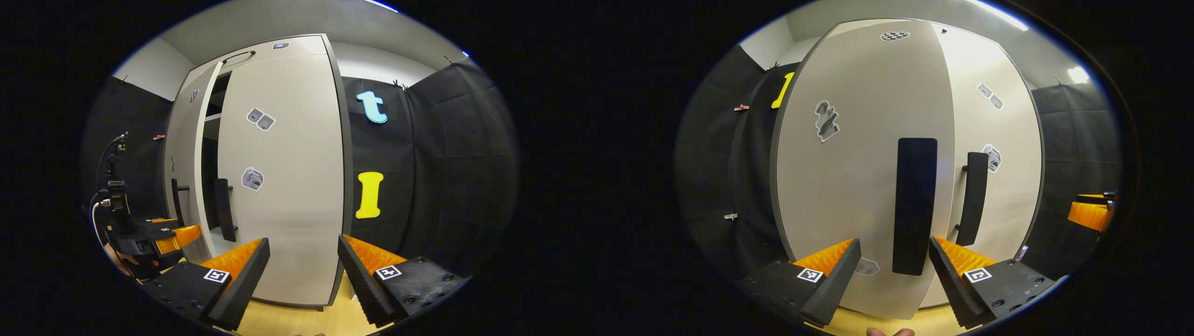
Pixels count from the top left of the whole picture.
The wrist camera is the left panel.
The distance from the camera to the spot at pixel 382,112 is eighty-one centimetres.
The distance from the camera to the spot at pixel 417,215 is seventy-two centimetres.
The spot at pixel 187,174 lies at roughly twenty centimetres from the camera.
